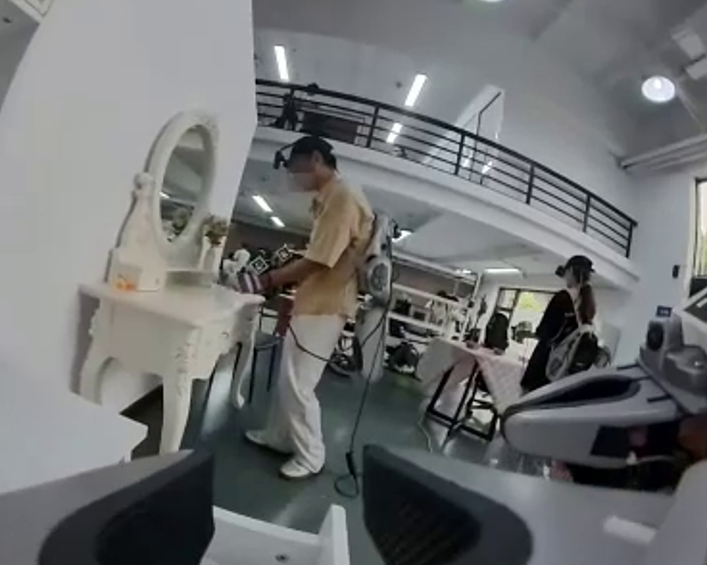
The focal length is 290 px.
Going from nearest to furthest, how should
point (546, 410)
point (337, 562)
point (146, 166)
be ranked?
1. point (546, 410)
2. point (337, 562)
3. point (146, 166)

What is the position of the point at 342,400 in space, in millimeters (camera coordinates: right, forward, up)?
(-73, 2510, -1074)

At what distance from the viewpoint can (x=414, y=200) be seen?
4295 mm

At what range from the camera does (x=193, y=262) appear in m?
1.43

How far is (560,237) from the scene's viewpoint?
14.619 feet

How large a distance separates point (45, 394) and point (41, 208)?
613 mm

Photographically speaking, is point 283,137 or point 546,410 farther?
point 283,137

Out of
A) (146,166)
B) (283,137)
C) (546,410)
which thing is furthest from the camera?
(283,137)

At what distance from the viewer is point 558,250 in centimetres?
447.2

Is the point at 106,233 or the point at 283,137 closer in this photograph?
the point at 106,233

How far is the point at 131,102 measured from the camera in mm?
711

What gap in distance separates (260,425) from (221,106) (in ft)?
6.35

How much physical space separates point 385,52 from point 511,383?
531.6cm

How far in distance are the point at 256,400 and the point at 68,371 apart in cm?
139.2

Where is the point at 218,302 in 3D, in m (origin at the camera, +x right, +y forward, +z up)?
(-0.544, 1.080, -0.077)

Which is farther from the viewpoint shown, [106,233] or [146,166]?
[146,166]

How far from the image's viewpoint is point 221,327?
98.0 centimetres

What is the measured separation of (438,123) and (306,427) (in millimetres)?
4663

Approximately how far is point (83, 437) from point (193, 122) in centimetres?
130.9

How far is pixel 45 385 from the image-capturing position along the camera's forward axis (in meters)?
0.21

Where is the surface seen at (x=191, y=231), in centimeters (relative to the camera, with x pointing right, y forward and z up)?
(-83.9, 135.9, 28.4)

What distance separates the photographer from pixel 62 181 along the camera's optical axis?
1.715 ft

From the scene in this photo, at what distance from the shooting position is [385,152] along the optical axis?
403.0cm
